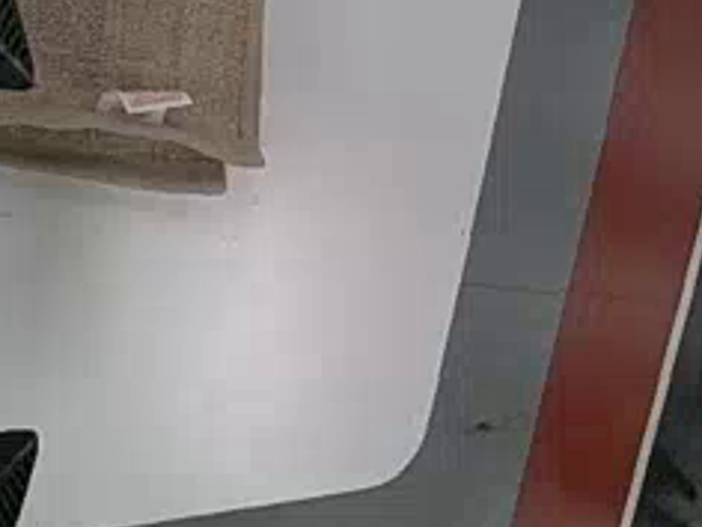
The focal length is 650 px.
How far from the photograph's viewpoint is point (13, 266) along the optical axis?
23.8cm

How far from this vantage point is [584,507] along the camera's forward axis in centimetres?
247.4

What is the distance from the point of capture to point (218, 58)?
0.880 ft

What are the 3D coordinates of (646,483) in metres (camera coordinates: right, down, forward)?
(1.230, 0.923, 2.819)

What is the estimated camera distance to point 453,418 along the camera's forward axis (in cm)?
181.4

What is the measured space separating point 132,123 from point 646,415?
110.97 inches

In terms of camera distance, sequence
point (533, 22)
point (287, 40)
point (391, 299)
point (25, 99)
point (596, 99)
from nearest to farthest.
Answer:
1. point (25, 99)
2. point (287, 40)
3. point (391, 299)
4. point (533, 22)
5. point (596, 99)

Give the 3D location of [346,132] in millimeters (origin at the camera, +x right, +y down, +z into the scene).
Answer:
(-3, -67, 333)

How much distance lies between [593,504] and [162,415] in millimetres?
2574

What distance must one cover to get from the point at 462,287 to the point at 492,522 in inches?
33.07

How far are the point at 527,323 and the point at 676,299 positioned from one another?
1.00 meters

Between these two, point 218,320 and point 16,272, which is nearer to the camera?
point 16,272

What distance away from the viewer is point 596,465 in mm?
2461

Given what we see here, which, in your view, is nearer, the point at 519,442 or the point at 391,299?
the point at 391,299

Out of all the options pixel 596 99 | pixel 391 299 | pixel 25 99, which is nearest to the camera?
pixel 25 99

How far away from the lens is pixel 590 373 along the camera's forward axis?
2.29 meters

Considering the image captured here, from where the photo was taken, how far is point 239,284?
1.014 feet

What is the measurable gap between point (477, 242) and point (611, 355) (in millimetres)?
945

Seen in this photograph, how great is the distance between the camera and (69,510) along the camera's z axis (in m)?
0.27

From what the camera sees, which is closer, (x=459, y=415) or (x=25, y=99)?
(x=25, y=99)

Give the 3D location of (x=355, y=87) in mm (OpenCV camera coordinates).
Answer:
(1, -90, 331)

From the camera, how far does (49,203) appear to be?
0.795 feet

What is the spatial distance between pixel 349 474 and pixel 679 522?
335.8 cm
